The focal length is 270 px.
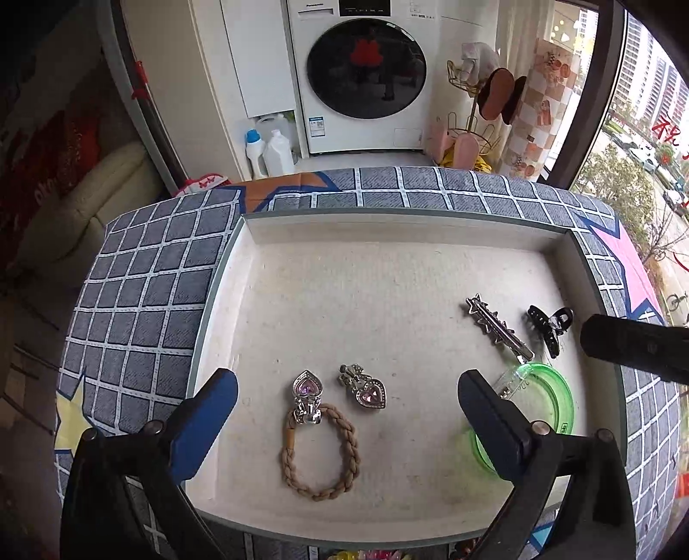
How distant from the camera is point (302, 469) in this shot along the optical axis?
0.427 ft

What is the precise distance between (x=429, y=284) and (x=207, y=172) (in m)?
1.047

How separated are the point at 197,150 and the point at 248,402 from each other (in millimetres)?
1003

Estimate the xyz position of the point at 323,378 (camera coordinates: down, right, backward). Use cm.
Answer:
(5.2, -1.5, -15.9)

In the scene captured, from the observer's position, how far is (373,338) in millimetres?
170

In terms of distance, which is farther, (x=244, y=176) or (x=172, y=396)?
(x=244, y=176)

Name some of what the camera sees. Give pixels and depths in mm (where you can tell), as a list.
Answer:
- tray [224, 301]: 170 mm
- braided hair tie [321, 452]

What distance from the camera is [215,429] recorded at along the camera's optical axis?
3.22 inches

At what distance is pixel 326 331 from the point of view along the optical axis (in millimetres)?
175

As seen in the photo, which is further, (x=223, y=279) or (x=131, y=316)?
(x=131, y=316)

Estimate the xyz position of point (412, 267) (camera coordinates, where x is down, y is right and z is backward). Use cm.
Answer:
(-2.0, 4.9, -19.7)

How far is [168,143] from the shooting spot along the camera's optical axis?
2.195 feet

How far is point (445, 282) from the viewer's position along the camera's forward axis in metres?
0.189

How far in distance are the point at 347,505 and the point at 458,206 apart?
0.261m

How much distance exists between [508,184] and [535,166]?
2.466ft

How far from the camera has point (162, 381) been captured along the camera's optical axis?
162mm

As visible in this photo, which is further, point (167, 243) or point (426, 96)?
point (426, 96)

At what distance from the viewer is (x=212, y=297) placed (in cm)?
16.1
